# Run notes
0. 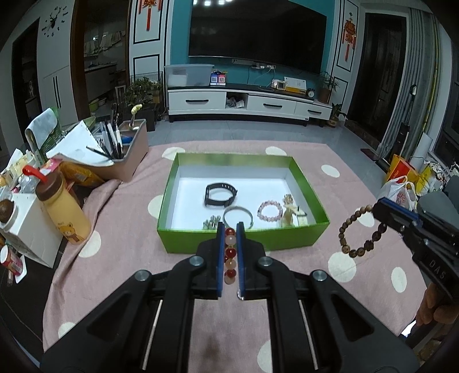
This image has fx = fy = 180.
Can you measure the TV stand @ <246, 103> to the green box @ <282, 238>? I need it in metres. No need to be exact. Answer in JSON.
{"value_m": 1.8}
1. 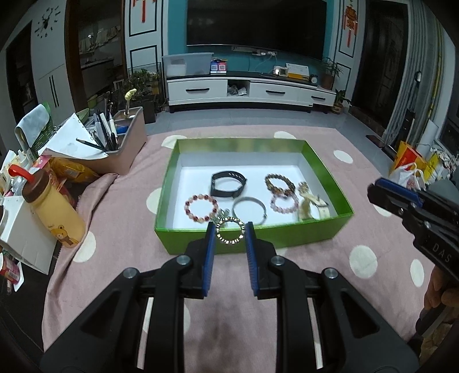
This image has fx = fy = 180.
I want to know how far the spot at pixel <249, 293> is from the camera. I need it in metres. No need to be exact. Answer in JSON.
{"value_m": 0.2}
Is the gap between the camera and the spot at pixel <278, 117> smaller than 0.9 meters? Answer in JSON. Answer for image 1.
{"value": false}
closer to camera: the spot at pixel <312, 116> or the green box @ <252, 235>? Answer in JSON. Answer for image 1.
{"value": "green box @ <252, 235>"}
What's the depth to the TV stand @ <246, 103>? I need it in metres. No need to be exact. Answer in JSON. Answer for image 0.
{"value_m": 1.8}
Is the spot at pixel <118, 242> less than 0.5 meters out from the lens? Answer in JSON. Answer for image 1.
{"value": true}
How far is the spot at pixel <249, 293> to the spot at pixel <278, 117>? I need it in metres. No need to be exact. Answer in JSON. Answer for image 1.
{"value_m": 1.8}
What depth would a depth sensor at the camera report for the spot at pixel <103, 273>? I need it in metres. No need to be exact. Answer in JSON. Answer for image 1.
{"value_m": 0.2}
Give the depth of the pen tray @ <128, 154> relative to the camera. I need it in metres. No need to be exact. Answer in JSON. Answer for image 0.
{"value_m": 0.4}
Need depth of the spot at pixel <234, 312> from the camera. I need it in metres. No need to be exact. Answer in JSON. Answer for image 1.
{"value_m": 0.2}
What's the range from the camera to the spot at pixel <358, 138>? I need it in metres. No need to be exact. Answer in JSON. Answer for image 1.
{"value_m": 1.6}
